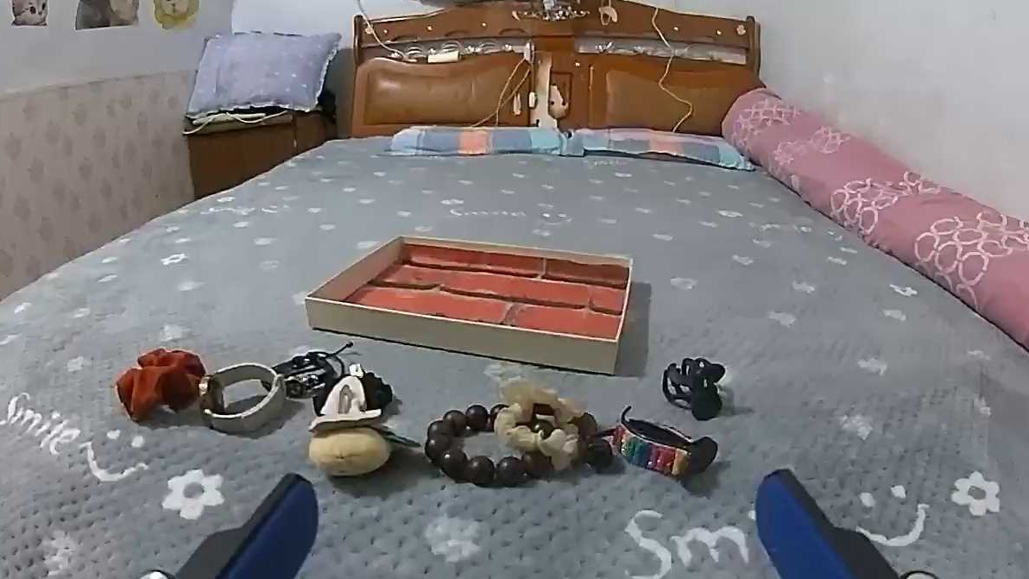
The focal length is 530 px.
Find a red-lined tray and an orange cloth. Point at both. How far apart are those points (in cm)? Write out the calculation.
Red-lined tray: pixel (487, 299), depth ≈ 61.9 cm
Orange cloth: pixel (166, 377), depth ≈ 36.2 cm
Difference across the image ≈ 26.0 cm
Depth difference = 61.9 - 36.2 = 25.7 cm
Straight-line distance = √(difference across the image² + depth difference²) = √(26.0² + 25.7²) = 36.6 cm
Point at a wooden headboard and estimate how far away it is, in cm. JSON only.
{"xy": [592, 61], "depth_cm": 203.4}
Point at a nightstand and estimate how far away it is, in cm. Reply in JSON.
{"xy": [232, 155], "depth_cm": 193.8}
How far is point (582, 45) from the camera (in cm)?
205.1
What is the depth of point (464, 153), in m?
1.706
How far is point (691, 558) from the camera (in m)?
0.276
